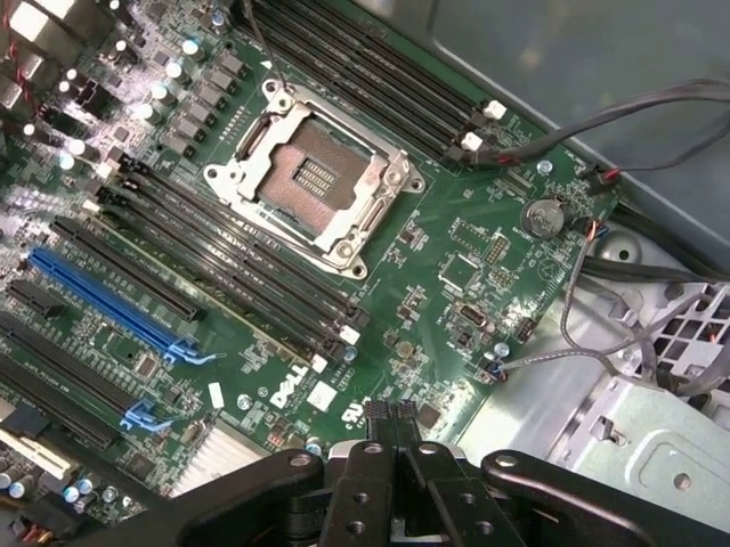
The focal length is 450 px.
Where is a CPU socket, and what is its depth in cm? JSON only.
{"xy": [310, 176], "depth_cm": 24.0}
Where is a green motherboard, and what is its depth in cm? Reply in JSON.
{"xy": [457, 285], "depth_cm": 24.3}
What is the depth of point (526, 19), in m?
0.183
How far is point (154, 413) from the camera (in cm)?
24.2
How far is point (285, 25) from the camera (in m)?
0.239
